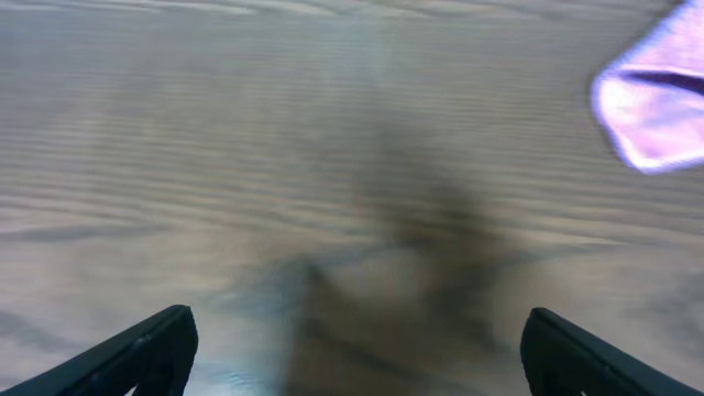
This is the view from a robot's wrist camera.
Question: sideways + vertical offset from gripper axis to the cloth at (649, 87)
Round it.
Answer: 19 cm right, 4 cm up

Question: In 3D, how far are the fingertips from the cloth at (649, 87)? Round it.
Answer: 26 cm

